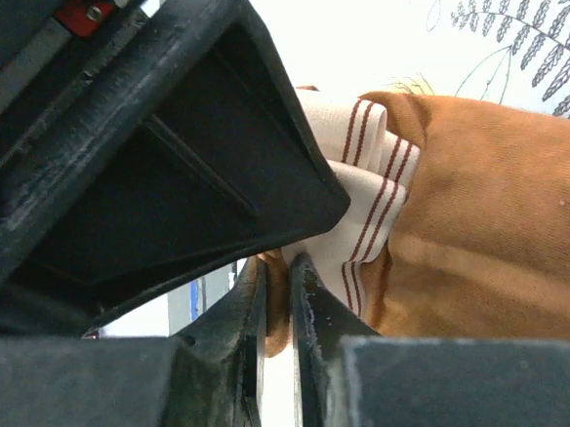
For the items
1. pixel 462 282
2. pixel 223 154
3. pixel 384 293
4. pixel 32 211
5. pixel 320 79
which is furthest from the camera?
pixel 320 79

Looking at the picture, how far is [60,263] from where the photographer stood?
0.268ft

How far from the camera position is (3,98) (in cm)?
6.9

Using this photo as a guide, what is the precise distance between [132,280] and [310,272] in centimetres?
5.1

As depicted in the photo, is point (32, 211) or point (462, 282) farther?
point (462, 282)

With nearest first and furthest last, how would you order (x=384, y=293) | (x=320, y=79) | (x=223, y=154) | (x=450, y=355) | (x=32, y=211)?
(x=450, y=355), (x=32, y=211), (x=223, y=154), (x=384, y=293), (x=320, y=79)

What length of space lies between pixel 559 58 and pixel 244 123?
0.08 metres

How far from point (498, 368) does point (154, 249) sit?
76 mm

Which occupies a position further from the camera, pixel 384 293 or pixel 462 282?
pixel 384 293

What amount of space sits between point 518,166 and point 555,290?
0.03 m

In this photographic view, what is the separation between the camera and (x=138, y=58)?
70mm

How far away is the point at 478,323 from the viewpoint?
0.11 m

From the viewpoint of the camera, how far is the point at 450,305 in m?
0.12

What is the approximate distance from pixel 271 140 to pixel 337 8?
0.304 feet

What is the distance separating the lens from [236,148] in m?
0.09

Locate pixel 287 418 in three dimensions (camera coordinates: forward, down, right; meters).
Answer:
(0.226, 0.110, 0.001)

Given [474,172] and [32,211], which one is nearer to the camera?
[32,211]

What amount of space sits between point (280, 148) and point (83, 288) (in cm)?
5.3

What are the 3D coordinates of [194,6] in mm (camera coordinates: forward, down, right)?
(69, -34, -15)

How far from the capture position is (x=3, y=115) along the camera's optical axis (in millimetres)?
71

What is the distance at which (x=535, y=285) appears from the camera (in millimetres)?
100

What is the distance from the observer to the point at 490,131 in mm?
112

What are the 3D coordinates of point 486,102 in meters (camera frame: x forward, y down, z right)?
(0.115, -0.030, 0.055)
